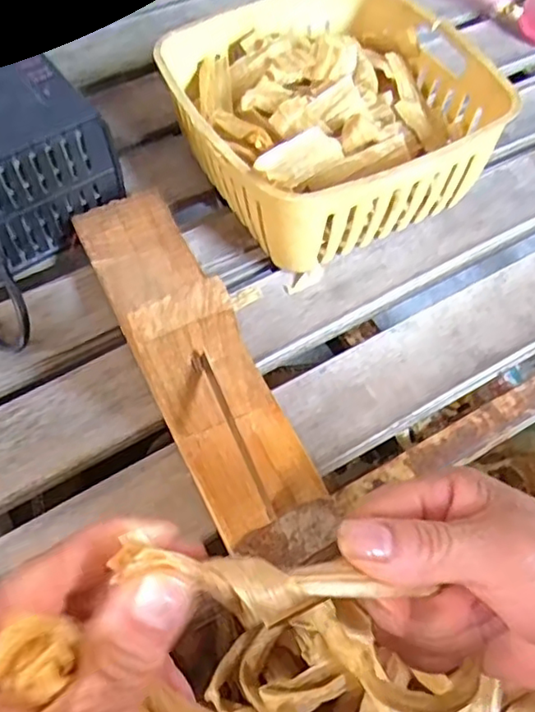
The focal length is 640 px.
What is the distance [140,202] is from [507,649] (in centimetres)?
33.2

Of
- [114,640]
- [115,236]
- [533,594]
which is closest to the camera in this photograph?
[114,640]

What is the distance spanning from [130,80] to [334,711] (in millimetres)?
495

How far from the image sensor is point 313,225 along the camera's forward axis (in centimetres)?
37.4

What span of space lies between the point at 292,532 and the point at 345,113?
0.850 ft

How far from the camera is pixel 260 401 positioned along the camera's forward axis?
0.352 m

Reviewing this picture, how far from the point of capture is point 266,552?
0.995 ft

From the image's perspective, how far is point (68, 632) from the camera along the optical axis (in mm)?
169

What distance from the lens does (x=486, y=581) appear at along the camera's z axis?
0.202 metres

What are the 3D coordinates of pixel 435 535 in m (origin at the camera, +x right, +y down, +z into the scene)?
(0.056, 0.059, 0.206)

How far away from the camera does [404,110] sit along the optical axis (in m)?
0.430

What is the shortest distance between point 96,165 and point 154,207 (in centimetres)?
4.2

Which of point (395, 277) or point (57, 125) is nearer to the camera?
point (57, 125)

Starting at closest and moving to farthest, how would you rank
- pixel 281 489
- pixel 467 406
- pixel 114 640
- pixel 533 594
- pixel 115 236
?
pixel 114 640
pixel 533 594
pixel 281 489
pixel 115 236
pixel 467 406

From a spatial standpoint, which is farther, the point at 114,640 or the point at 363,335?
the point at 363,335

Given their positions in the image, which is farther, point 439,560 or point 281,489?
point 281,489

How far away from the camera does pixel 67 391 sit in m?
0.382

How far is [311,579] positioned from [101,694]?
0.071 meters

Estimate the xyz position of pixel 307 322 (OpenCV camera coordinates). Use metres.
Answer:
(0.025, -0.021, 0.404)

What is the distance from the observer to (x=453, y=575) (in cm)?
20.3

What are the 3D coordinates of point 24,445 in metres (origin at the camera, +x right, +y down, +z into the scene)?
(-0.139, 0.052, 0.365)

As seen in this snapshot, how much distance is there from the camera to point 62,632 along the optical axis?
0.551 feet

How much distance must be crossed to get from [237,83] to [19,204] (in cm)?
16.6
